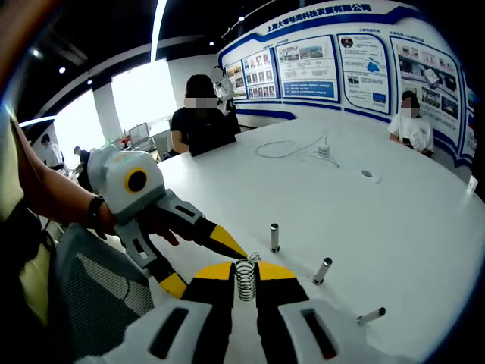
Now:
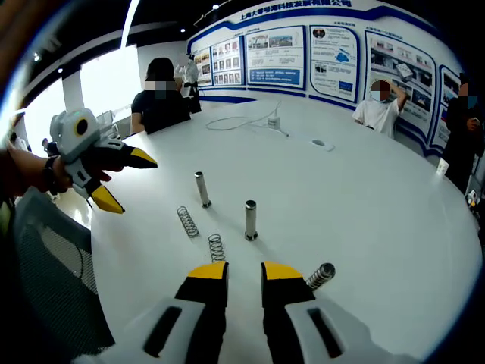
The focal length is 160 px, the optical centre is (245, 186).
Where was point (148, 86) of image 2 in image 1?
[187, 103]
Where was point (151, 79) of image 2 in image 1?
[190, 96]
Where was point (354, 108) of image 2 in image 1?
[389, 121]
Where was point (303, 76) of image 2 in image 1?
[337, 88]
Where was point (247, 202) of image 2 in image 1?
[325, 260]
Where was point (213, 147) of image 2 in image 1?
[269, 179]
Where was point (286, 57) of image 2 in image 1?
[319, 69]
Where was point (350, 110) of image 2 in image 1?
[385, 122]
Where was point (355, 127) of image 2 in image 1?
[395, 147]
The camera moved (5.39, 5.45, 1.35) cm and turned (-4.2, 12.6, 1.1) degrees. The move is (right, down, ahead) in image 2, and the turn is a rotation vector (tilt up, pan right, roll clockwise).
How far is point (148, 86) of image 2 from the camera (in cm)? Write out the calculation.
Match in image 1: (187, 103)
Lens distortion: too large to triangulate
Depth ~ 67.5 cm
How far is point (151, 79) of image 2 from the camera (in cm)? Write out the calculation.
Match in image 1: (190, 96)
Lens distortion: too large to triangulate
Depth ~ 63.9 cm
